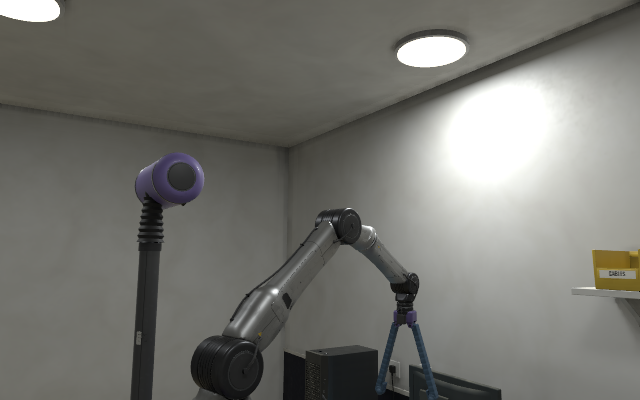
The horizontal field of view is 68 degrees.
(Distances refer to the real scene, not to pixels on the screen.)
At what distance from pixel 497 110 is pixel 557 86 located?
0.960 feet

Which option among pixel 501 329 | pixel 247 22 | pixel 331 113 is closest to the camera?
pixel 247 22

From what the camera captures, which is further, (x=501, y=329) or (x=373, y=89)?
(x=373, y=89)

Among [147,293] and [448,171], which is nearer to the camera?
[147,293]

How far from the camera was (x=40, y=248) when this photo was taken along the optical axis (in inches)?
115.47

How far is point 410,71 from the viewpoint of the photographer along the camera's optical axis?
2330mm

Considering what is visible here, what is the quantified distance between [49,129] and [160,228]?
89.54 inches

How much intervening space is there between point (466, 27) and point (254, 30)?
0.855m

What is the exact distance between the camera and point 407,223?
262.8cm

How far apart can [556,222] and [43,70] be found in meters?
2.502

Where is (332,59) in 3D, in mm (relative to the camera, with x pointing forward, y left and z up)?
(2204, -58, 656)

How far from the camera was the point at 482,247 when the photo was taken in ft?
7.157

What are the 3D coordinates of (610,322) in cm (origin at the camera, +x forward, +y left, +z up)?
(168.2, -103.5, -43.6)

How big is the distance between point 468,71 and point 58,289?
272.9 cm

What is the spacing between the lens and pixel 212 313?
11.343 ft

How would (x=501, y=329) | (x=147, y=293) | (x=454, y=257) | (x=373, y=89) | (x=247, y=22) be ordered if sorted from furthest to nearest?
(x=373, y=89) → (x=454, y=257) → (x=501, y=329) → (x=247, y=22) → (x=147, y=293)

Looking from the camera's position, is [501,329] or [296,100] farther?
[296,100]

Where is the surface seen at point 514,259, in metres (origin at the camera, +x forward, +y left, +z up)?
(2.033, -0.837, -0.256)

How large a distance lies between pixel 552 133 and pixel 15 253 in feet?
9.864

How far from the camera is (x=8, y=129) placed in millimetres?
2908

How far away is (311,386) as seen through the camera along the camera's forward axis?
91.62 inches

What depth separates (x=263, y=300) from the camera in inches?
49.83

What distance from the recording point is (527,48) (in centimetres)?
206.1
